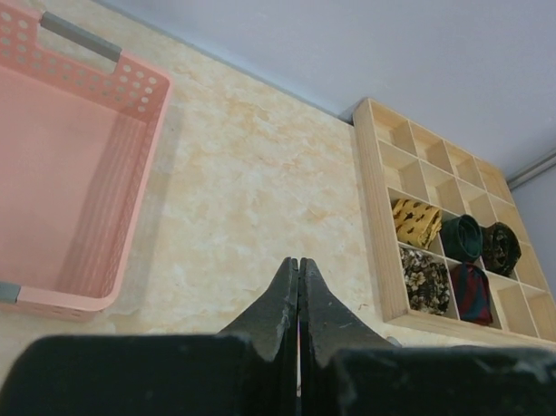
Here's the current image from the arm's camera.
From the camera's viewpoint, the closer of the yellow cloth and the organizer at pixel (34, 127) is the organizer.
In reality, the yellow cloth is 3.1 inches wide.
